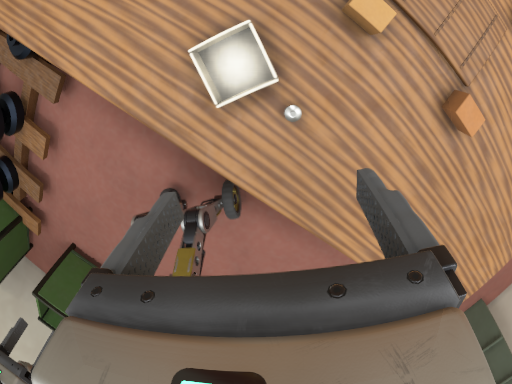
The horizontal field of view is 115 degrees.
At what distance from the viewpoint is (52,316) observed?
1629 mm

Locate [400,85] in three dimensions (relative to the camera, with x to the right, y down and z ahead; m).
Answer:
(0.264, -0.195, 0.386)

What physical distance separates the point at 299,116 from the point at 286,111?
0.024 meters

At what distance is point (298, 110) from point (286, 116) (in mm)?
23

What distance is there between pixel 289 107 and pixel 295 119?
2.3cm

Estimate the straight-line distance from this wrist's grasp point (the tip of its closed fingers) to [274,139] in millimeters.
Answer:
323

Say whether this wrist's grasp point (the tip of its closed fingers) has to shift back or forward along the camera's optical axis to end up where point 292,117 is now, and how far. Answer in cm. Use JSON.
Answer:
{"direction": "forward", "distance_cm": 26.6}

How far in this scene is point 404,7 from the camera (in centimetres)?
30.4

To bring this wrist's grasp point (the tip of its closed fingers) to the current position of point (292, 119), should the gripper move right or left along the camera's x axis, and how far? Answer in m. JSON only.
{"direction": "right", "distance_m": 0.057}

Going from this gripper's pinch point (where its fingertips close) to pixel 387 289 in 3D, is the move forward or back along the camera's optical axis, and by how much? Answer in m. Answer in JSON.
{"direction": "back", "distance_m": 0.101}

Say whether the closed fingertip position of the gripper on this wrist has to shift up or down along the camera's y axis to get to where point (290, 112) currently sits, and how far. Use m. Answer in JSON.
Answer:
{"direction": "up", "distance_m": 0.136}

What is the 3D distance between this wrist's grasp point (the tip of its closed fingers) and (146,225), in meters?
0.071

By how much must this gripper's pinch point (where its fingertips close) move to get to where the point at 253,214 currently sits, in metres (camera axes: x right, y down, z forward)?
(-0.020, 0.131, 1.349)

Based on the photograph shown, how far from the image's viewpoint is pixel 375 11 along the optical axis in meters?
0.291

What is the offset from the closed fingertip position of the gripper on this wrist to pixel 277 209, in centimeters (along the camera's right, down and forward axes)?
(4.0, 3.5, 37.8)

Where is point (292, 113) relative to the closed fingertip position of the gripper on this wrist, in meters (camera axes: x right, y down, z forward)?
(0.057, -0.135, 0.263)

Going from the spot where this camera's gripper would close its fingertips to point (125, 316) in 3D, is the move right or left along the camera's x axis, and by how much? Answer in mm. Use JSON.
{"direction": "left", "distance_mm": 40}

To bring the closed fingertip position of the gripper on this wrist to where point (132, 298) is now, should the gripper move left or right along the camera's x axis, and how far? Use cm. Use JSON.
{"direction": "left", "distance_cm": 4.1}

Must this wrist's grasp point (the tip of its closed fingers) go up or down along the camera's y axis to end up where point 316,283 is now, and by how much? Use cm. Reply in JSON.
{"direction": "down", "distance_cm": 2.1}

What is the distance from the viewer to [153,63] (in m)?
0.401
